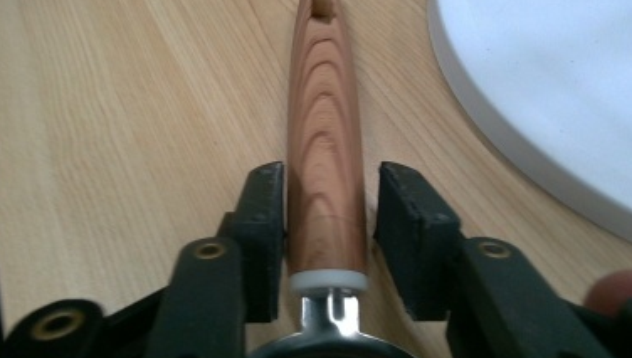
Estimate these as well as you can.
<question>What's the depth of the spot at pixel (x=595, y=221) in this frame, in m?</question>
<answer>0.108 m</answer>
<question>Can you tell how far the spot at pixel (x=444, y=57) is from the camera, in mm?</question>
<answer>134 mm</answer>
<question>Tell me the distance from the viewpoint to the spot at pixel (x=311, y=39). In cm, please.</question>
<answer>12.5 cm</answer>
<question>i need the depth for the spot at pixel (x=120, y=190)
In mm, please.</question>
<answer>122 mm</answer>
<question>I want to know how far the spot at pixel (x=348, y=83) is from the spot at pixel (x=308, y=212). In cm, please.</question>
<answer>5.0 cm</answer>
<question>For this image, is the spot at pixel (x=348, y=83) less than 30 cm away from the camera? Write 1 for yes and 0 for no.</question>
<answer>1</answer>
